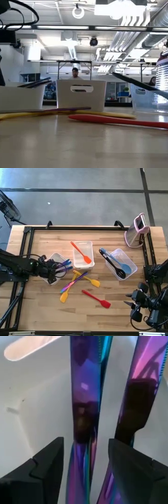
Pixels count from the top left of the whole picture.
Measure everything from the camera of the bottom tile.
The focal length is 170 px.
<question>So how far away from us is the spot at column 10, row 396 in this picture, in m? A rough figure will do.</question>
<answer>0.18</answer>
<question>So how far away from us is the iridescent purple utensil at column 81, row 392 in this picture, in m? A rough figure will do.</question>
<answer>0.11</answer>
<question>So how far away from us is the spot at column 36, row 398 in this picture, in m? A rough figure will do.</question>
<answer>0.18</answer>
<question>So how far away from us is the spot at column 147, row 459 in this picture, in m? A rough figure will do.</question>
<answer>0.08</answer>
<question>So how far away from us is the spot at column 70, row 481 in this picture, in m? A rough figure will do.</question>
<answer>0.13</answer>
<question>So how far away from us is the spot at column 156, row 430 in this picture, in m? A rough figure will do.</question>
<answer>0.16</answer>
